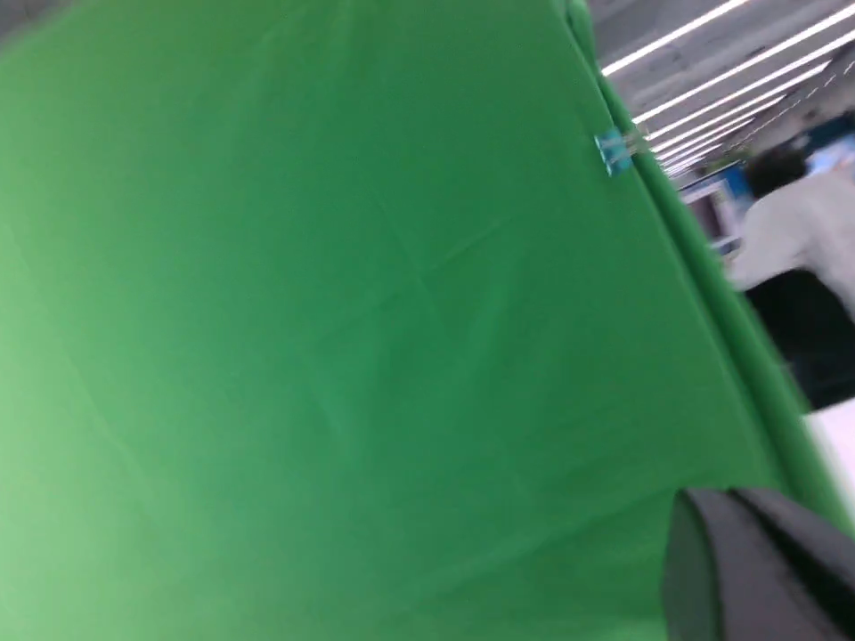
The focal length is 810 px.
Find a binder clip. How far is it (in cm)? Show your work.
Pixel: (631, 141)
Edges: (601, 157), (642, 138)
Size in pixels = √((642 − 601)² + (157 − 138)²) = 45 px
Real size ≈ 2.8 cm
Distance = focal length × real size ÷ size in pixels = 810 × 2.8 ÷ 45 = 50.4 cm
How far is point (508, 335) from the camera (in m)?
0.525
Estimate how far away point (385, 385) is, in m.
0.544
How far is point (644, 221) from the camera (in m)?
0.508
